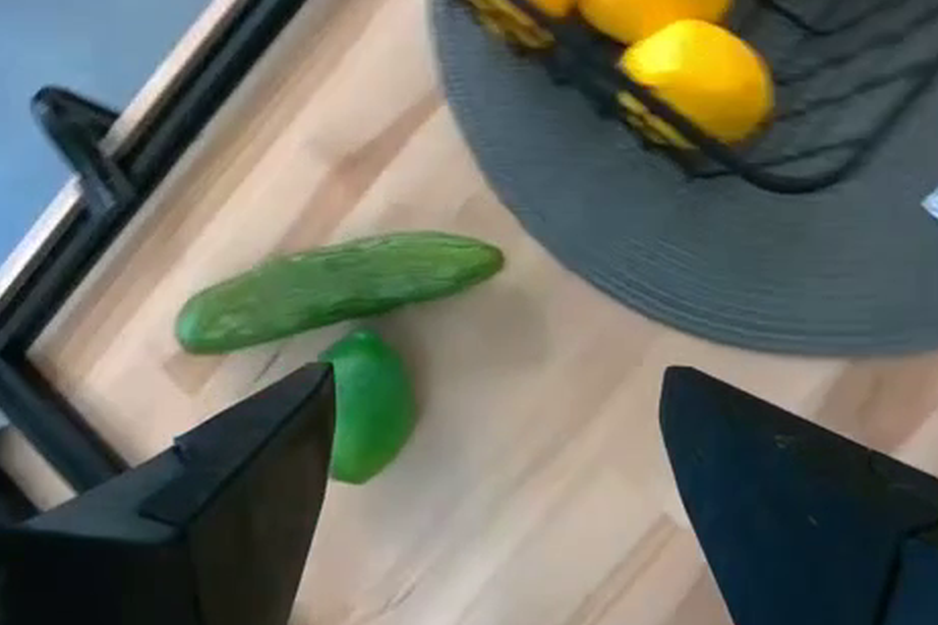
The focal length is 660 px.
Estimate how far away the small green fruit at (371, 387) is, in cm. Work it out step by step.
Physical size ≈ 6.5 cm
Edges: (368, 330), (376, 474)
Size in pixels = √((376 − 368)² + (474 − 330)²) = 144 px
Depth = focal length × physical size ÷ size in pixels = 660 × 6.5 ÷ 144 = 29.8 cm
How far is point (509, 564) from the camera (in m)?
0.31
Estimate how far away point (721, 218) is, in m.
0.31
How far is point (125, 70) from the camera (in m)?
1.36
